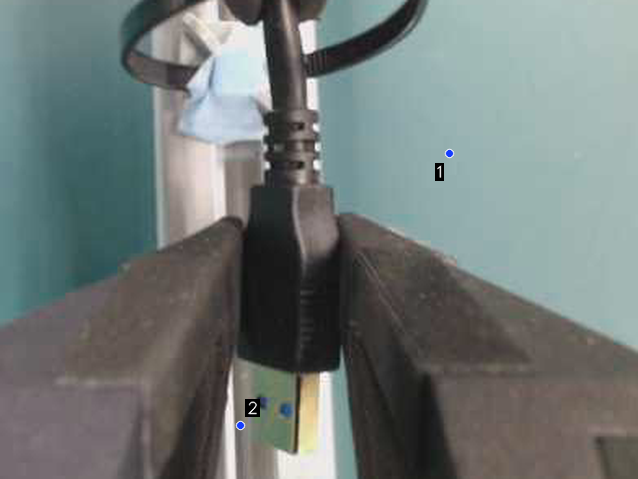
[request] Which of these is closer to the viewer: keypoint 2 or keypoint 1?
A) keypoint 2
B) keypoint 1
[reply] A
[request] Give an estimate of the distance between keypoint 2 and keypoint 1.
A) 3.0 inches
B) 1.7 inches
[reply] A
